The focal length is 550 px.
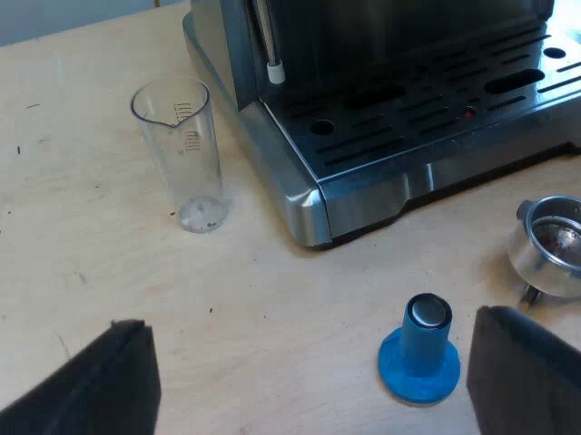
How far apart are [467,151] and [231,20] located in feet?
0.663

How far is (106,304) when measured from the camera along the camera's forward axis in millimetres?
403

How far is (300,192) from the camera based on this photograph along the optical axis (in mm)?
390

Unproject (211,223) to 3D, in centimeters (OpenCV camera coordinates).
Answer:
(-6.9, -0.6, 44.0)

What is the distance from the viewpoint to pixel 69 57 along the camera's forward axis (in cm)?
62.9

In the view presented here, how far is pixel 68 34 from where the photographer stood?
66.3 centimetres

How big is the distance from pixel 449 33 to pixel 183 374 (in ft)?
1.211

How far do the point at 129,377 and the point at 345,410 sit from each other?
26.0cm

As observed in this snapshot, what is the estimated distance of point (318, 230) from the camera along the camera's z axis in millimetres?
398

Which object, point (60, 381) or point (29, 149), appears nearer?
point (60, 381)

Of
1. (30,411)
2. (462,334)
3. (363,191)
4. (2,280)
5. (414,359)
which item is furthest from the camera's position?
(2,280)

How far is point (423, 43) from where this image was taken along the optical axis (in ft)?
1.617

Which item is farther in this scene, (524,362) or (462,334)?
(462,334)

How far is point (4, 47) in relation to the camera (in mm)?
651

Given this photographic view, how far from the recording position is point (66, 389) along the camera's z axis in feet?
0.285

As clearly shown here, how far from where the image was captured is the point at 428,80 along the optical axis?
46.7 cm

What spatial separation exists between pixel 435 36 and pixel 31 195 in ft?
1.250

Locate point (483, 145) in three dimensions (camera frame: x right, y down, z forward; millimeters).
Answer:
(141, -65, 420)

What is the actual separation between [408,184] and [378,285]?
0.260ft

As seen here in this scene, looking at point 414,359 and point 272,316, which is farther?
point 272,316

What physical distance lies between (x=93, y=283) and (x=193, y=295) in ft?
0.257

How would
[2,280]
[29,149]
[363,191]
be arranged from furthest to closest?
[29,149]
[2,280]
[363,191]

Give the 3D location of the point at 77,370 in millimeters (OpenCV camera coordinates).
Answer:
(-37, 23, 93)
